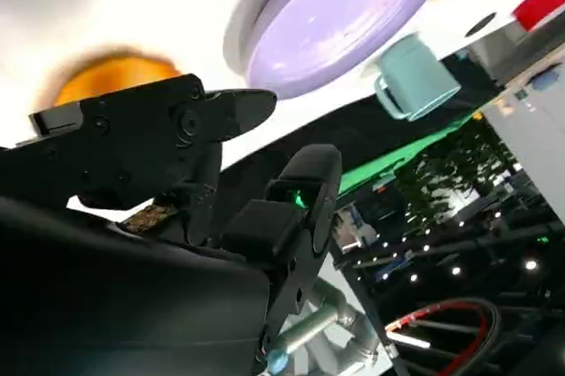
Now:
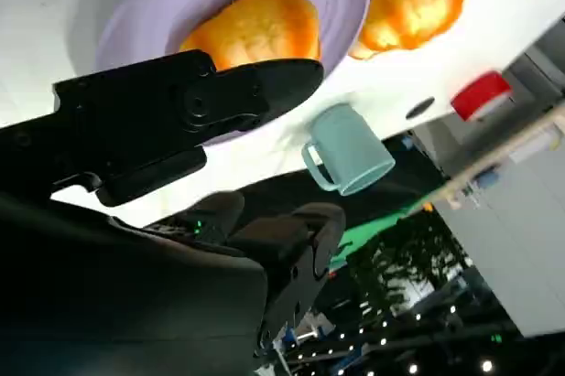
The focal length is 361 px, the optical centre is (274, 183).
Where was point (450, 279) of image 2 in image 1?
[496, 185]
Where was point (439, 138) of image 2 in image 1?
[491, 40]
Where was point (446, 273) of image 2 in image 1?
[492, 179]
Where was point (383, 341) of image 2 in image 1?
[426, 247]
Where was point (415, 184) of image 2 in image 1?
[471, 98]
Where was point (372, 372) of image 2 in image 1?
[415, 275]
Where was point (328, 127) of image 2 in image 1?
[397, 60]
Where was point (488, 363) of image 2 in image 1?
[532, 262]
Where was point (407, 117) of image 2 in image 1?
[467, 35]
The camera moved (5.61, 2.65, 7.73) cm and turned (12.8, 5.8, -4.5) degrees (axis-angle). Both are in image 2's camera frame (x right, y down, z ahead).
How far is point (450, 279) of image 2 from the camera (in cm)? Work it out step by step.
In image 1: (496, 185)
Lens distortion: small
Without the rotation = (496, 185) rotated by (-12.8, -5.8, 4.5) degrees = (450, 281)
Disparity in y = 281 - 279 = 2 px, too small to triangulate
Estimated depth ~ 400.8 cm
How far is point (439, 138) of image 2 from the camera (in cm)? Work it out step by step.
In image 1: (491, 40)
Lens distortion: small
Without the rotation = (491, 40) rotated by (-12.8, -5.8, 4.5) degrees = (440, 146)
Disparity in y = 146 - 138 = 8 px, too small to triangulate
Estimated depth ~ 200.4 cm
